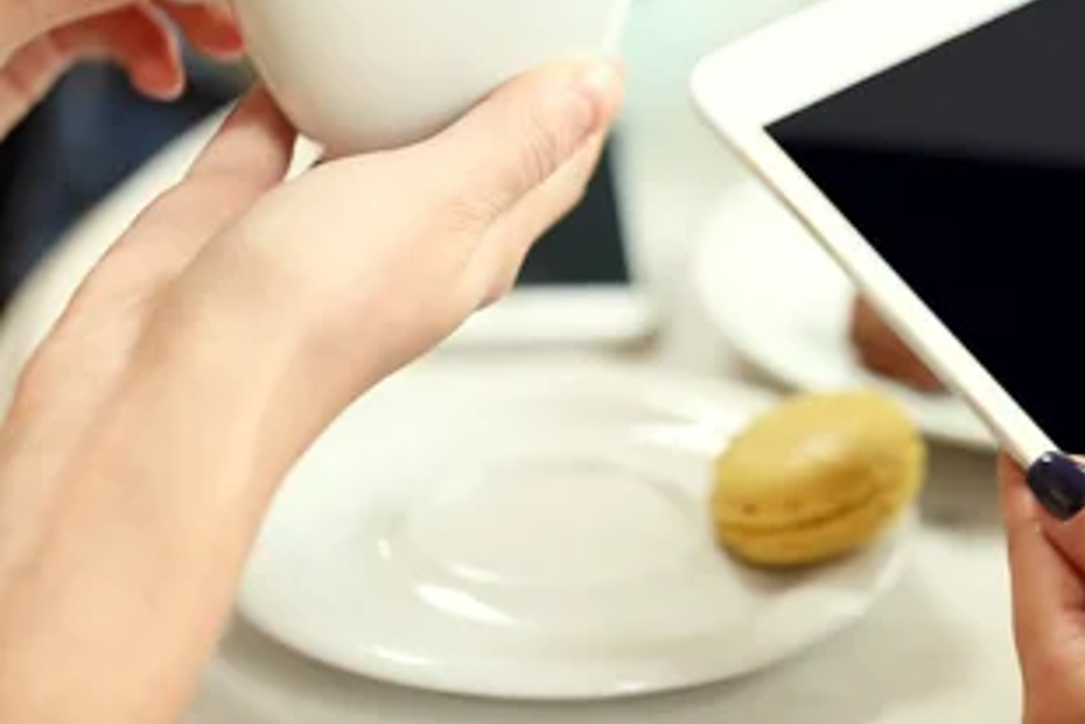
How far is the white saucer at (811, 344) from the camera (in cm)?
120.6
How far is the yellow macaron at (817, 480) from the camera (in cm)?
110.4
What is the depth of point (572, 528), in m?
1.109
